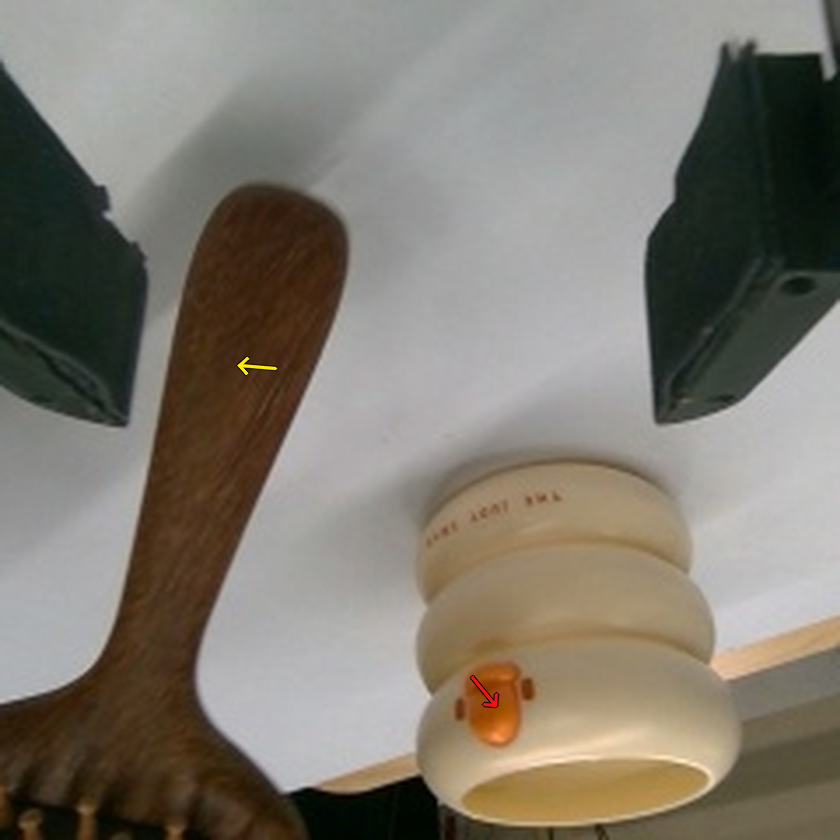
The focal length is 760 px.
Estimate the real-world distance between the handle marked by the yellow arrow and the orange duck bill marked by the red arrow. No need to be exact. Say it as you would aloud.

twelve centimetres

